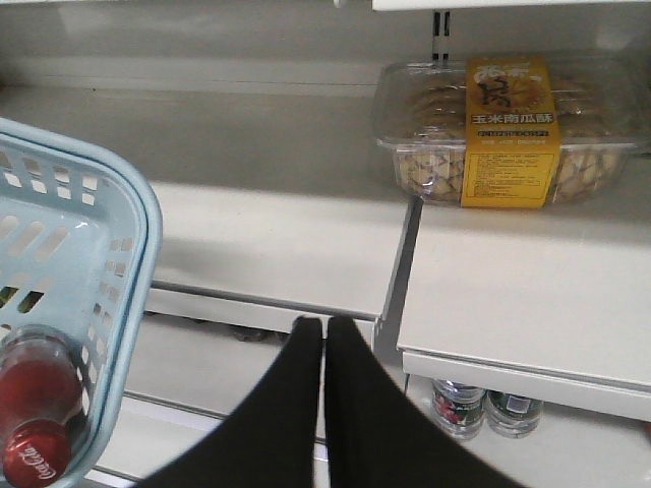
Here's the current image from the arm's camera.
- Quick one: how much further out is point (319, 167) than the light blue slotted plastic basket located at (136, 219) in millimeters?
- 286 millimeters
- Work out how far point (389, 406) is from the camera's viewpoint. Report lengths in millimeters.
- 79 millimeters
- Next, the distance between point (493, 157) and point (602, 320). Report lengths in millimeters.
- 154 millimeters
